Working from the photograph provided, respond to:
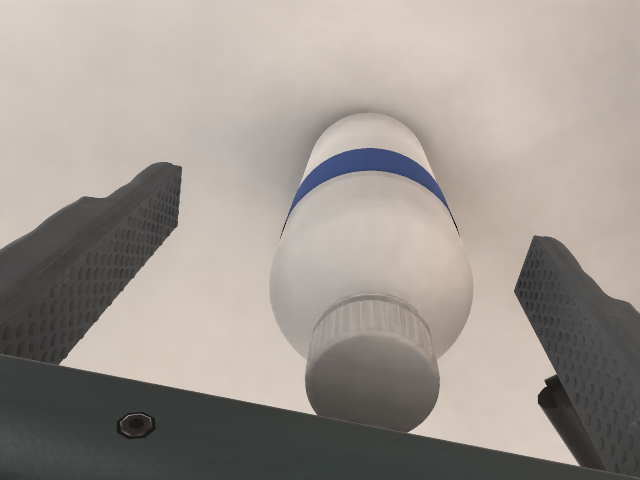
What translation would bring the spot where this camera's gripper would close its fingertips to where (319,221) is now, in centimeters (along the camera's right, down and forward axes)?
(-1.2, -0.1, -6.6)

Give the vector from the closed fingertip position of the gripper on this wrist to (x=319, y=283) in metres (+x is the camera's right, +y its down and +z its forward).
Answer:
(-0.012, 0.014, -0.070)

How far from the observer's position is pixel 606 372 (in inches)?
5.45

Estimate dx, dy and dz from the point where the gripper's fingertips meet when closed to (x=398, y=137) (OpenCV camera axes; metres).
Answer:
(0.019, -0.036, 0.011)

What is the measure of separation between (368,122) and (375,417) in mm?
146

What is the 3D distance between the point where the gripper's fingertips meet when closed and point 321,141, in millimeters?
52

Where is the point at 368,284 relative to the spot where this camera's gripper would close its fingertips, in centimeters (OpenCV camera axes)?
(0.0, 1.4, -7.5)

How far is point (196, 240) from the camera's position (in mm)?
293

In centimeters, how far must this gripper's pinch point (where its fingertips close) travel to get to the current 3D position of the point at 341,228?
6.9

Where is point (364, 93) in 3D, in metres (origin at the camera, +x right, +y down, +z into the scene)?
(0.020, -0.067, 0.258)

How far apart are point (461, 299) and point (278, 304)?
0.157 ft

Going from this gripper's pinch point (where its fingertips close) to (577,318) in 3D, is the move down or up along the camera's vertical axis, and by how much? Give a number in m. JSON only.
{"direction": "down", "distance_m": 0.026}

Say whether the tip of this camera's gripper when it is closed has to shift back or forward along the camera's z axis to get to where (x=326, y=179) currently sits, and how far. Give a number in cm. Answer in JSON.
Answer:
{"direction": "back", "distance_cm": 4.0}

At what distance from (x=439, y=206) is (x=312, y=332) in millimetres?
56

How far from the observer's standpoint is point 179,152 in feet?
0.903

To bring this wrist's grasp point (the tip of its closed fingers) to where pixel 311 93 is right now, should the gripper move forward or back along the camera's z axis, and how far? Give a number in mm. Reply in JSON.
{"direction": "forward", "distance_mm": 52}

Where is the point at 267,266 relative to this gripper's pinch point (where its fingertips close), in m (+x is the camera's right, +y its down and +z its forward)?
(-0.039, 0.018, 0.088)

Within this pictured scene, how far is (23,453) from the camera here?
0.064 meters

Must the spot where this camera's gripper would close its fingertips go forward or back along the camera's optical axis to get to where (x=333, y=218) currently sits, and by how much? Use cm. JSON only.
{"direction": "back", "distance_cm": 6.7}

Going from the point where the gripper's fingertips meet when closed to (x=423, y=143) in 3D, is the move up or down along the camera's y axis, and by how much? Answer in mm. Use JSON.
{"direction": "up", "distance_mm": 42}
